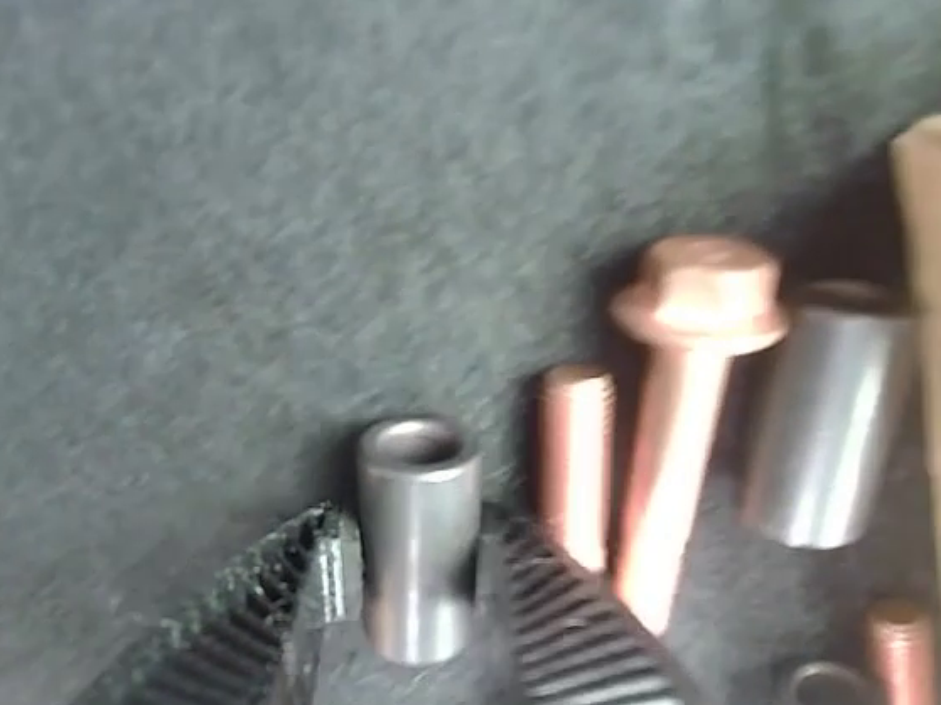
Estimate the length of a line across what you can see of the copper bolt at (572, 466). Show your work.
Real span ≈ 1.1 cm
Edge pixels: (541, 466), (609, 468)
Span in the image = √((609 - 541)² + (468 - 466)²) = 68 px
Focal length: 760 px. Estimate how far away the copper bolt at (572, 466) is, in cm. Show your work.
Distance = focal length × real span / span in the image = 760 × 1.1 / 68 = 12.3 cm
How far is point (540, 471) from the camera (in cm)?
12.7
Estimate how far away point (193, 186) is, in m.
0.109
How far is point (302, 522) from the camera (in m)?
0.122
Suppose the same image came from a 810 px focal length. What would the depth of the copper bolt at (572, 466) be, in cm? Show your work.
Distance = focal length × real span / span in the image = 810 × 1.1 / 68 = 13.1 cm
